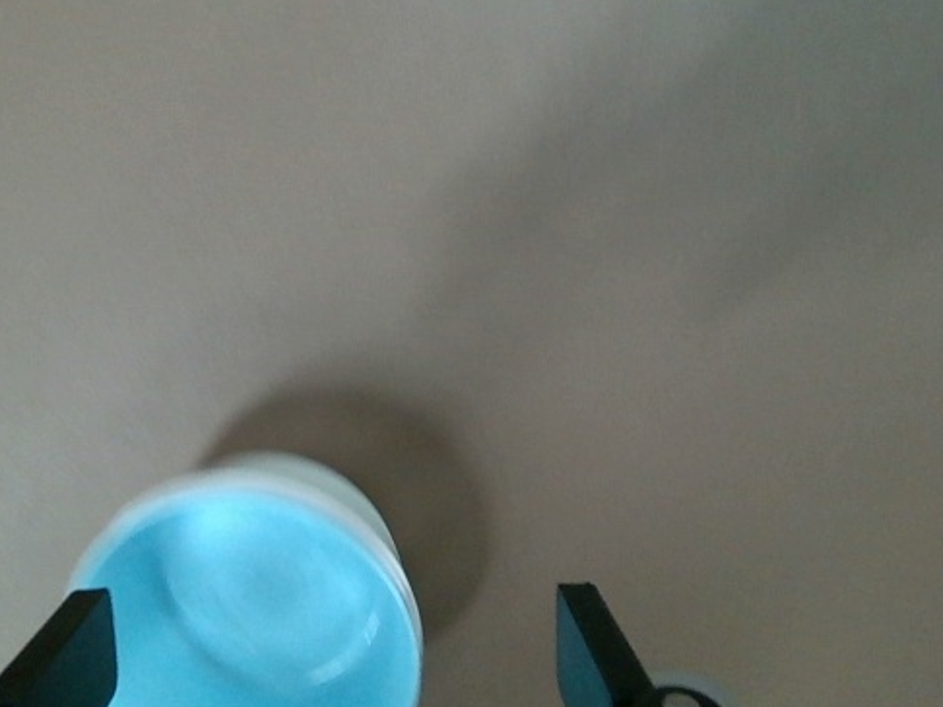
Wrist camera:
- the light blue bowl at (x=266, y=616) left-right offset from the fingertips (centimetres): left 3.1
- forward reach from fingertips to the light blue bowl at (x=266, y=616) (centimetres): 10.2
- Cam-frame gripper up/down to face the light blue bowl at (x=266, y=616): down
